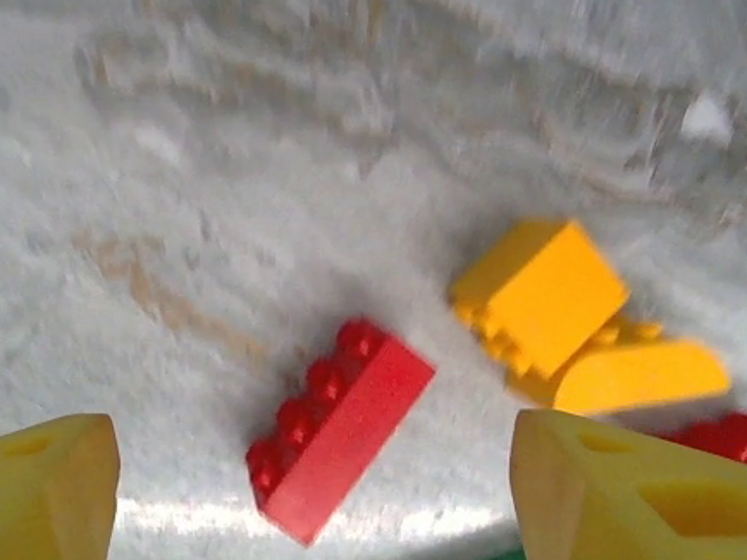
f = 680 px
will need to grip the yellow brick located at (544,290), how wide is it
roughly 42 mm

Find the distance between the yellow brick located at (544,290) and the camera.
roughly 206 mm

